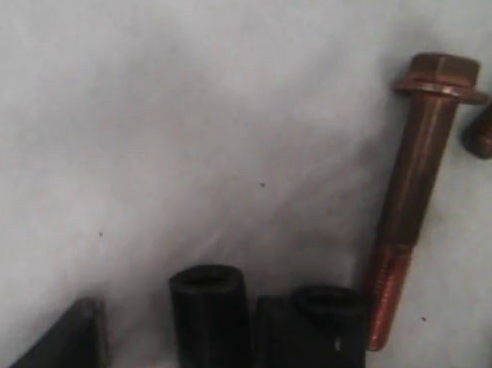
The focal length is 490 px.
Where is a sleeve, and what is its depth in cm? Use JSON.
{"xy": [210, 343], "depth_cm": 10.8}
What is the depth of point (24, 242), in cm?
12.2
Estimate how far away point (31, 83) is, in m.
0.117
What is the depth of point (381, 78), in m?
0.130
